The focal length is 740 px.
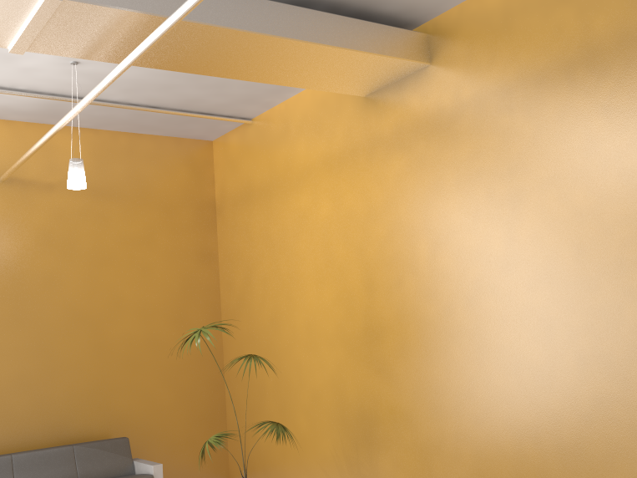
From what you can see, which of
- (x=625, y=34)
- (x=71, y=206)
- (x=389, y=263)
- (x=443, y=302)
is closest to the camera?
(x=625, y=34)

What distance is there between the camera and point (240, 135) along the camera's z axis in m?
9.61

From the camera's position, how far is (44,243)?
29.0 feet

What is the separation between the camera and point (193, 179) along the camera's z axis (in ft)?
32.9

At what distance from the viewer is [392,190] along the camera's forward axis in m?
7.08

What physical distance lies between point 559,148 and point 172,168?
5.78 metres

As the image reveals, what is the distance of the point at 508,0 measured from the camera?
19.4 ft

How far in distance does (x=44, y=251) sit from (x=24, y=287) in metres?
0.47

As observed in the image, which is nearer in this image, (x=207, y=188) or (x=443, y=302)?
(x=443, y=302)

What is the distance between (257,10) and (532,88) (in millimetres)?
2215

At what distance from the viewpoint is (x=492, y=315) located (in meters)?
6.02

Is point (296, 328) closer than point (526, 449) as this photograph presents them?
No

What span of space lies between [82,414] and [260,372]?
6.91ft

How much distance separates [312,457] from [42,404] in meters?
3.13

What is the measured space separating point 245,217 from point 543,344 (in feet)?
15.8

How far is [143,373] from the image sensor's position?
30.4 ft

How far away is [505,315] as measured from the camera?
5.90 m

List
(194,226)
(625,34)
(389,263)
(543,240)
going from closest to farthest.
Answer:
(625,34) < (543,240) < (389,263) < (194,226)

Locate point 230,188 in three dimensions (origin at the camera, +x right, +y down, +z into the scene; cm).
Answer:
(-117, -67, 983)

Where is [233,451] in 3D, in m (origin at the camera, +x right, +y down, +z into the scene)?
(-1.09, 2.72, 9.63)

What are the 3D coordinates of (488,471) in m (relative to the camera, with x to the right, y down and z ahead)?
(1.39, 1.90, 6.03)

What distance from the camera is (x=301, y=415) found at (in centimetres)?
833
